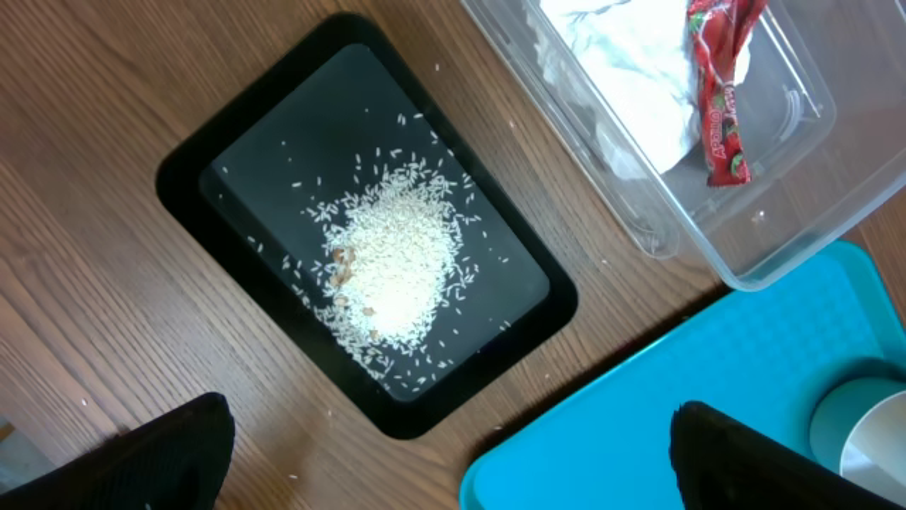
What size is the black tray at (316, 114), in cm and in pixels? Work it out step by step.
Actual size ≈ 29.6 cm
Edge pixels: (248, 89), (490, 380)
Size in the image = √((490 − 248)² + (380 − 89)²) = 378 px
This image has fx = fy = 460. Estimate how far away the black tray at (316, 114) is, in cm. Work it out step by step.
Distance from the camera = focal length × actual size ÷ size in the image = 460 × 29.6 ÷ 378 = 36.0 cm
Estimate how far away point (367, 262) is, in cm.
36.5
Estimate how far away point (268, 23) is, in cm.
32.4
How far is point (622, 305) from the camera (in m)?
0.392
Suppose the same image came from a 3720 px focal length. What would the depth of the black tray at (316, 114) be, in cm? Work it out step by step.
Distance from the camera = focal length × actual size ÷ size in the image = 3720 × 29.6 ÷ 378 = 291.3 cm
